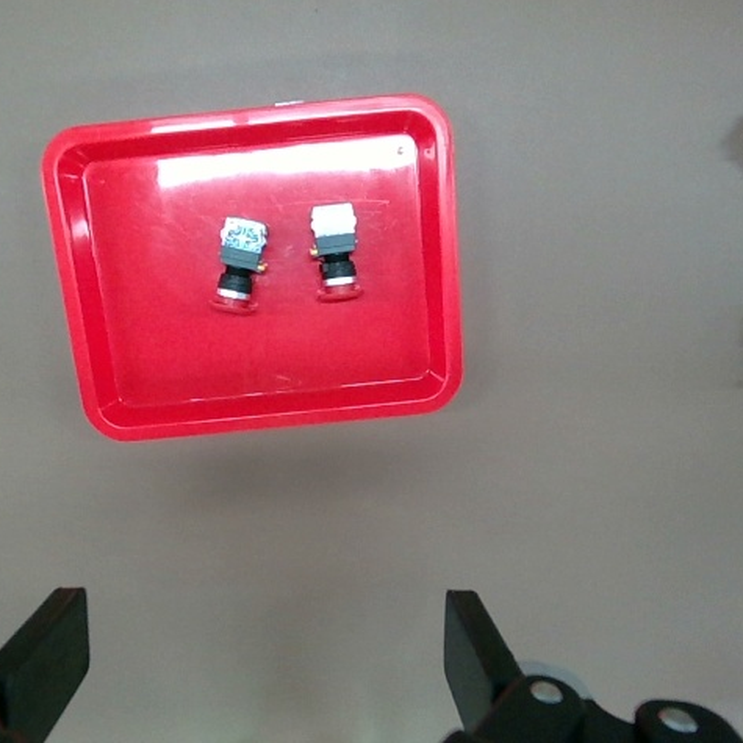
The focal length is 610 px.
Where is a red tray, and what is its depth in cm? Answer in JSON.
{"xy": [139, 191], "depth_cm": 51.3}
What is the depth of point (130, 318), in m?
0.537
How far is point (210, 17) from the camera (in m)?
0.486
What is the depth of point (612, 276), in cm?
53.8
